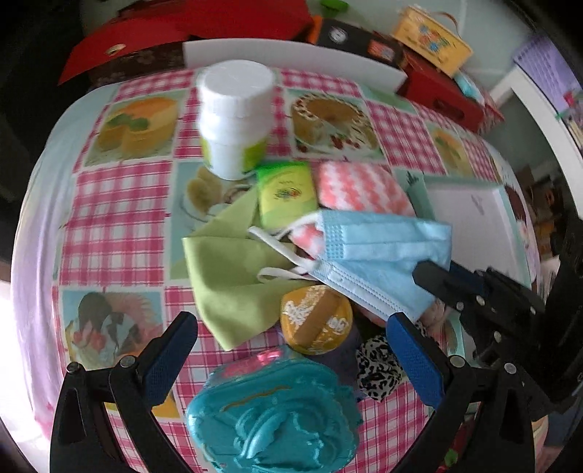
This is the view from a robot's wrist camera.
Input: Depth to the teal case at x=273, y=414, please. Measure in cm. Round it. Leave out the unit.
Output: 8
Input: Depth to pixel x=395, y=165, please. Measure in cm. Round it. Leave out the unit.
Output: 25
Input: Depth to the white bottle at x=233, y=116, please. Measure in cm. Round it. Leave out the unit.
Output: 12
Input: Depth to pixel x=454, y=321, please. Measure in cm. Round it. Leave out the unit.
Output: 18
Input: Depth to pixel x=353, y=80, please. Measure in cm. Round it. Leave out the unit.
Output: 31
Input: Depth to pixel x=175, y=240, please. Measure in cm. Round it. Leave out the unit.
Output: 17
